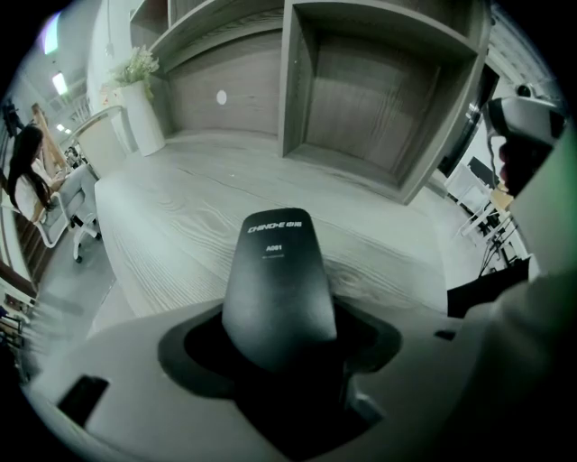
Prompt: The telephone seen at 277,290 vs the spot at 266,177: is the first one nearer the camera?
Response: yes

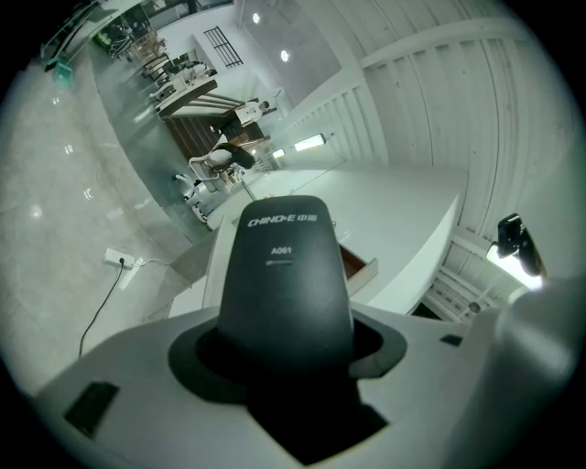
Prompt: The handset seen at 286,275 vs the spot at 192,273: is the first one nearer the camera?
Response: yes

